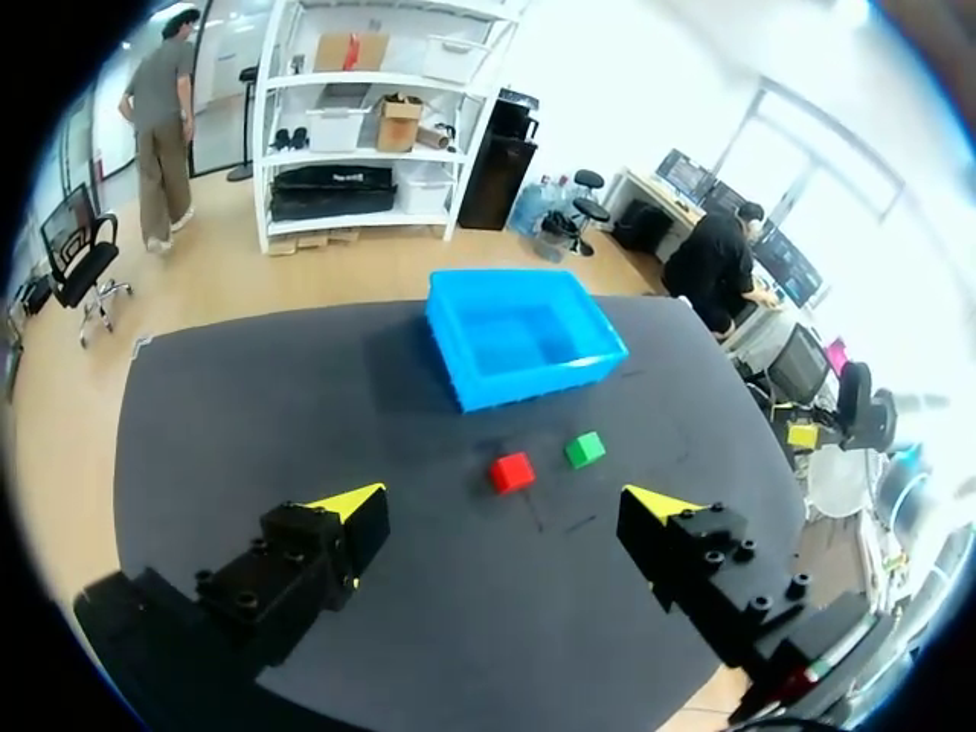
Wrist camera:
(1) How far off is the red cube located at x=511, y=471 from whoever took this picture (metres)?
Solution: 0.300 metres.
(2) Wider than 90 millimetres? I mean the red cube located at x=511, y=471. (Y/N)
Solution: N.
